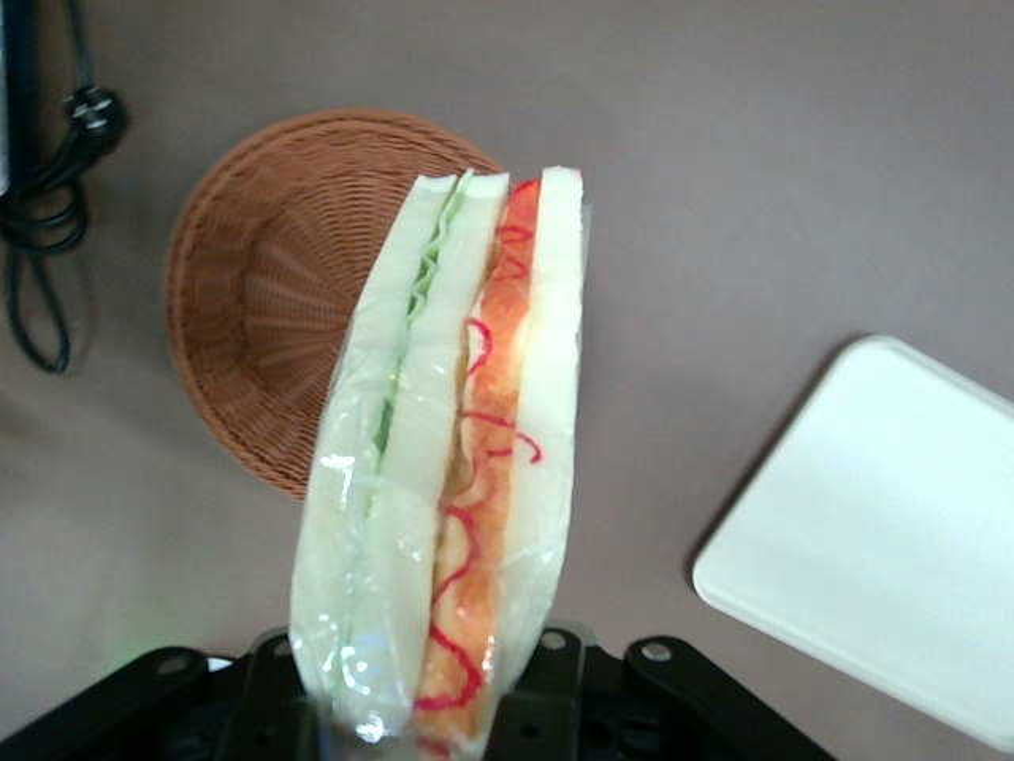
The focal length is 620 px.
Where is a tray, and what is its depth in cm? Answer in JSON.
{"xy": [889, 522], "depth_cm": 51.4}
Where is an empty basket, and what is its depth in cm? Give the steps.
Pixel: (262, 302)
Opposite edges: (203, 418), (388, 111)
Size in the image = √((388 - 203)² + (418 - 111)²) = 358 px
Actual size ≈ 25.9 cm
Depth = focal length · actual size / size in the image = 620 · 25.9 / 358 = 44.9 cm
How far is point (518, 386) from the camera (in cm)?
12.6
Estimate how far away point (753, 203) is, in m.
0.45
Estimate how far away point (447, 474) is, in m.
0.12
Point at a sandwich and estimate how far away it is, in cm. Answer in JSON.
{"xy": [452, 458], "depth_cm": 11.9}
